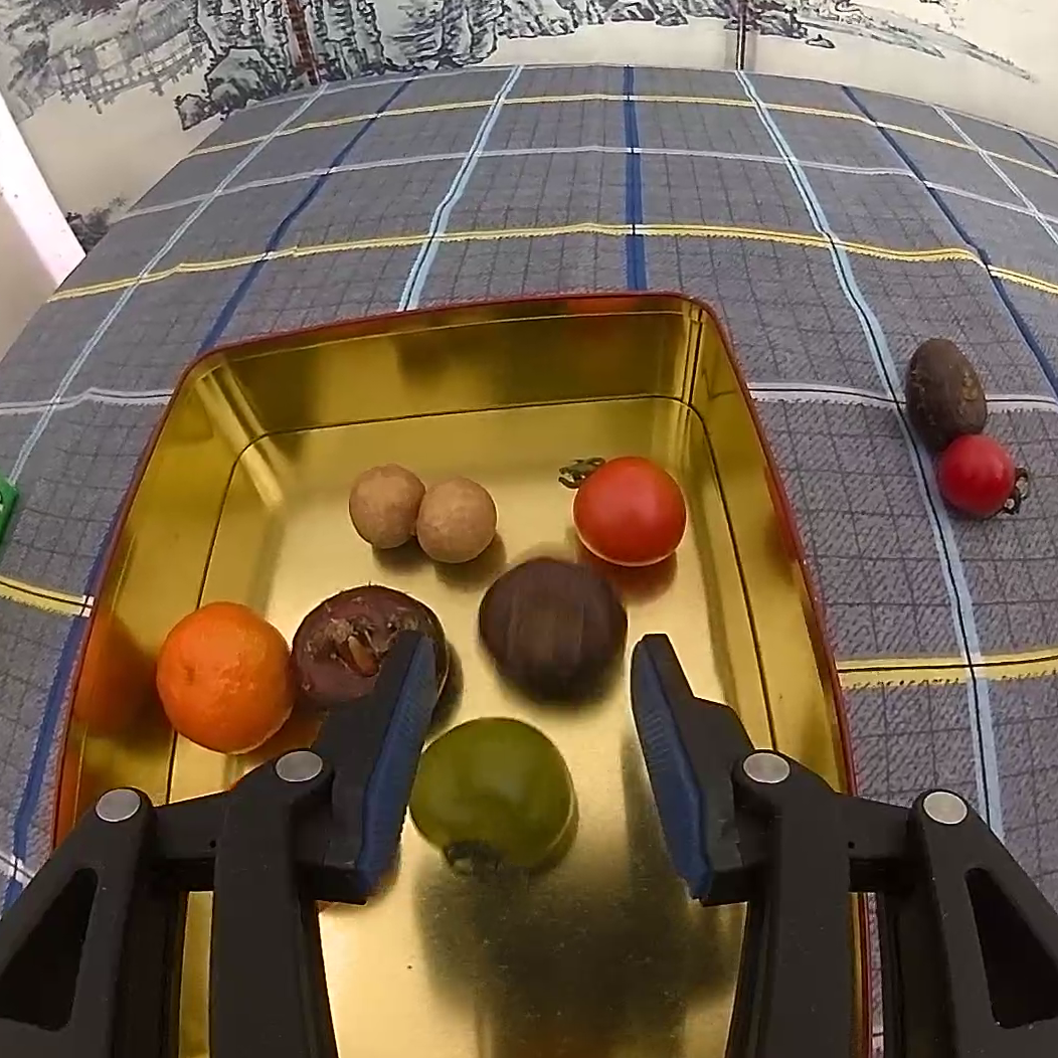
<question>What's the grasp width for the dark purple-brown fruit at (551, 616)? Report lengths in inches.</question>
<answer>1.4</answer>
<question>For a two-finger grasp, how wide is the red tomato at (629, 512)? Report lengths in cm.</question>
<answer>3.1</answer>
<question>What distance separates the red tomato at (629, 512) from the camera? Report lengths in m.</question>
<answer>0.166</answer>
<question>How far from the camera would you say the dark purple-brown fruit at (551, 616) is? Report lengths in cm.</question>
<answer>14.4</answer>
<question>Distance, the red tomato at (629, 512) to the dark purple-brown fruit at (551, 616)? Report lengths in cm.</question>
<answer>3.9</answer>
